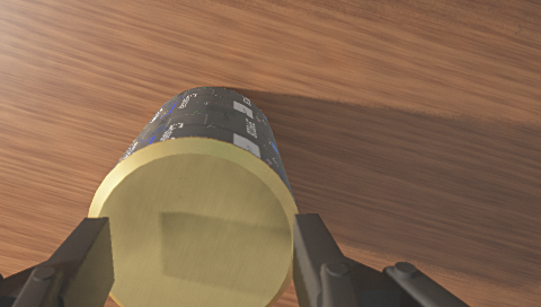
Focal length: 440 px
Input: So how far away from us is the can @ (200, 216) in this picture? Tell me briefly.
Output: 144 mm or so.
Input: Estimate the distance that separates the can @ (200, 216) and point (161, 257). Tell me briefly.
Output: roughly 20 mm
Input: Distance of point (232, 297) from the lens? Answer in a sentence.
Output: I'd estimate 154 mm.
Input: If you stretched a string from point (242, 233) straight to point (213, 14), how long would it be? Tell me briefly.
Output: Around 131 mm.
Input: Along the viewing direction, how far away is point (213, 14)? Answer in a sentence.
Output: The depth is 228 mm.
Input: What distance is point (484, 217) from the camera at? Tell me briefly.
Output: 279 mm.
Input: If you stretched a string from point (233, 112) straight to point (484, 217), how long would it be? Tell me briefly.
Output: Just about 178 mm.
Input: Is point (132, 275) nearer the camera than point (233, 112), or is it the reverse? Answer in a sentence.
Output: Point (132, 275) sits closer.
